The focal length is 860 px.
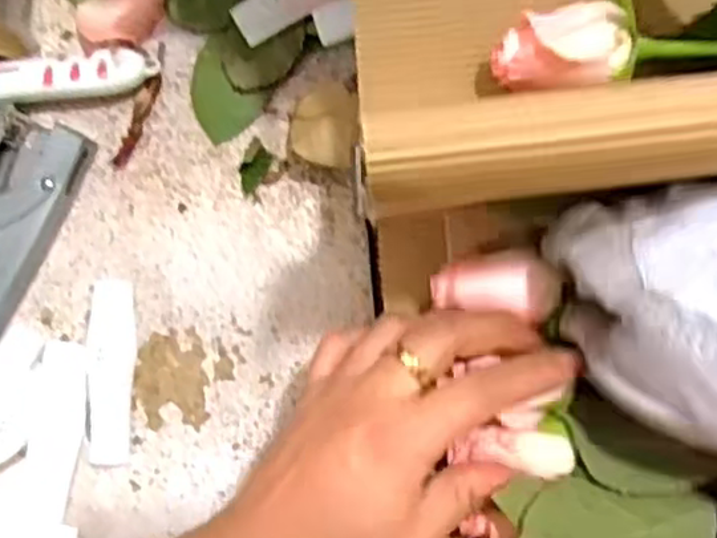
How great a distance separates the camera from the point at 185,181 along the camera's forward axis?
0.43 meters

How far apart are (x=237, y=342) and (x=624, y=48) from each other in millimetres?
220

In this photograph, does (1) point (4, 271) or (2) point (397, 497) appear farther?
(1) point (4, 271)

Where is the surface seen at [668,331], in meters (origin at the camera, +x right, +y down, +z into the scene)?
(0.092, 0.019, 0.268)

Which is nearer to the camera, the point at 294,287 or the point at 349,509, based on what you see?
the point at 349,509

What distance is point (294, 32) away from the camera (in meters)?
0.42

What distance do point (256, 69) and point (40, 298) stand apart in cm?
16.0

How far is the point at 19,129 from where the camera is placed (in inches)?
16.70

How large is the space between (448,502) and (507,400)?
0.05 metres

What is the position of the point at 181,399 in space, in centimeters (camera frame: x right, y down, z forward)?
(-9.0, 6.6, 42.4)

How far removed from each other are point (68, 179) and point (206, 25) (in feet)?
0.34

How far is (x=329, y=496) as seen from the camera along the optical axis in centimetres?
29.5

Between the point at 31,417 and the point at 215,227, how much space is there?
0.438 feet

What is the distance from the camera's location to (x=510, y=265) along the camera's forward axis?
1.084 ft

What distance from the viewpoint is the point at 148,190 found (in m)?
0.43

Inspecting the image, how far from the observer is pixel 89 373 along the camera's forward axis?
0.42 meters

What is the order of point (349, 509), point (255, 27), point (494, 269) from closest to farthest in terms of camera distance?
1. point (349, 509)
2. point (494, 269)
3. point (255, 27)

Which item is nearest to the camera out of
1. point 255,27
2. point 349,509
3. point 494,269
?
point 349,509

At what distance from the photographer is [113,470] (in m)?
0.42

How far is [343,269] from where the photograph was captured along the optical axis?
1.408ft

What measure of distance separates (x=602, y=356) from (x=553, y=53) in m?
0.11

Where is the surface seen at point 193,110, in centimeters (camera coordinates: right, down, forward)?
(-8.5, -8.1, 43.6)
